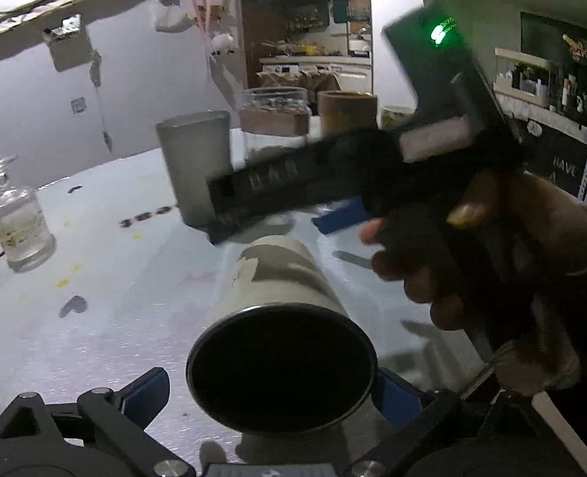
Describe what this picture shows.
A hand holds a dark device above a cup lying on its side on a pale, marked table, with other cups and jars standing behind it and gripper fingers at the bottom edge.

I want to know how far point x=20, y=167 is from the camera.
About 91.2 cm.

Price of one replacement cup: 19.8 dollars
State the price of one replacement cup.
19.8 dollars.

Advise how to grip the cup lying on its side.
Gently, around its sides.

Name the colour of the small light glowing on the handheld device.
Green.

